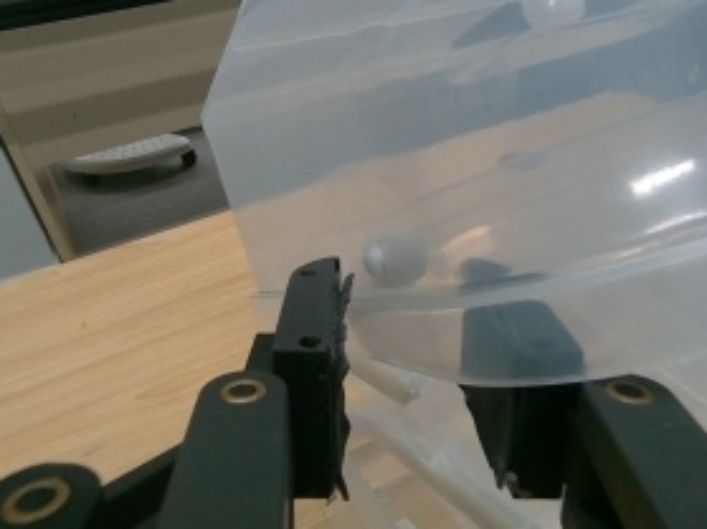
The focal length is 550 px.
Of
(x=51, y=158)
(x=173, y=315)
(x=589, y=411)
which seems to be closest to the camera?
(x=589, y=411)

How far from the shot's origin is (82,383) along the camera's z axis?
0.341 m

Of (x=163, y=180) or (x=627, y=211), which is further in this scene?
(x=163, y=180)

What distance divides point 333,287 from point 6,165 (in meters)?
1.370

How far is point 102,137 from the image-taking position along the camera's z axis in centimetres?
131.2

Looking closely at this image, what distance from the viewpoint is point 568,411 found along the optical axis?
0.260 ft

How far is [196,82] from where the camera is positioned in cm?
135.5

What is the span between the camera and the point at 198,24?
129.3 centimetres

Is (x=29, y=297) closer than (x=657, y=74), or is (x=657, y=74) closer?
(x=657, y=74)

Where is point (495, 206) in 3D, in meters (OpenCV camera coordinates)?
(0.023, -0.010, 0.091)

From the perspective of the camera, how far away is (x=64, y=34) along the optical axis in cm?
117.4

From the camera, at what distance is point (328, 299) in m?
0.095

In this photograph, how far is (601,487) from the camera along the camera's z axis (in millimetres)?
71

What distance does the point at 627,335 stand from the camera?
3.03 inches

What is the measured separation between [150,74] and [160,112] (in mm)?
92

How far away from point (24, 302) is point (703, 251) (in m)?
0.448

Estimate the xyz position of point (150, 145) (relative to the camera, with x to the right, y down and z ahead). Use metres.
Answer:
(-0.680, -0.399, 1.834)

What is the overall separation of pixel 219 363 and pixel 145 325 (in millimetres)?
72

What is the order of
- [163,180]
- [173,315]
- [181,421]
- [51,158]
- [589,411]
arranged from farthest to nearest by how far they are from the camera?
[163,180] > [51,158] > [173,315] > [181,421] > [589,411]

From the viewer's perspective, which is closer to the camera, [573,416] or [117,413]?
[573,416]

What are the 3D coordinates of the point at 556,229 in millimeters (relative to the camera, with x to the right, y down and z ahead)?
(31, -5, 84)

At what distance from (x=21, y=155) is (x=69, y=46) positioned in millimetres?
269

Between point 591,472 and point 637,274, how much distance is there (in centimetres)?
2.7
